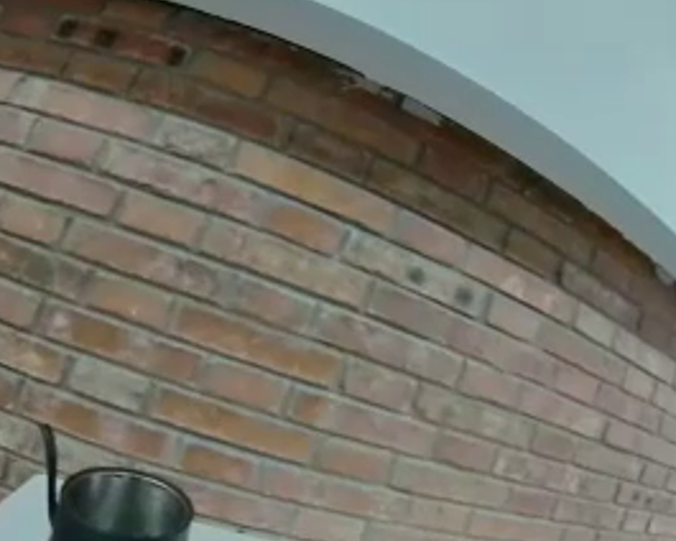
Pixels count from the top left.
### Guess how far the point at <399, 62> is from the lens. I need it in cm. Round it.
48 cm from the camera.

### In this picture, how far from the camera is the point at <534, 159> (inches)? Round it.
About 21 in from the camera.

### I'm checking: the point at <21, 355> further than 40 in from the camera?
No.

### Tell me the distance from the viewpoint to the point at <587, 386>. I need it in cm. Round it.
The camera is 60 cm from the point at <587, 386>.

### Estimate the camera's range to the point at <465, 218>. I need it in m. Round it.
Roughly 0.59 m.

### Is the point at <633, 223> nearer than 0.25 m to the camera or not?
No.

